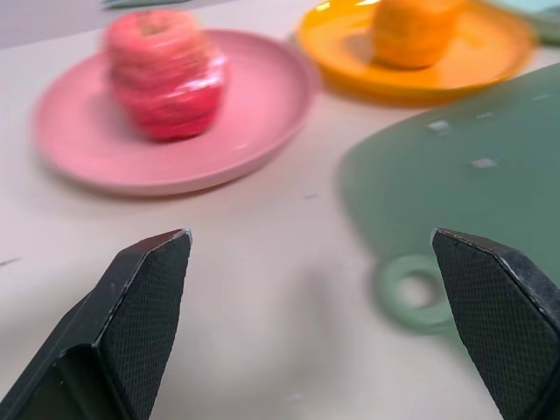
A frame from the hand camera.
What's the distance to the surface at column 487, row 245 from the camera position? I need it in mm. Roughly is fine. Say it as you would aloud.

Seventy-nine millimetres

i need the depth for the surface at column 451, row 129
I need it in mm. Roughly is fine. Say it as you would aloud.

Two hundred thirty-two millimetres

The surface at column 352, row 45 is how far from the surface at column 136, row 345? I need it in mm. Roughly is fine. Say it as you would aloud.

Three hundred twenty-two millimetres

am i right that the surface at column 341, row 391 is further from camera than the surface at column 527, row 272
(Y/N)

Y

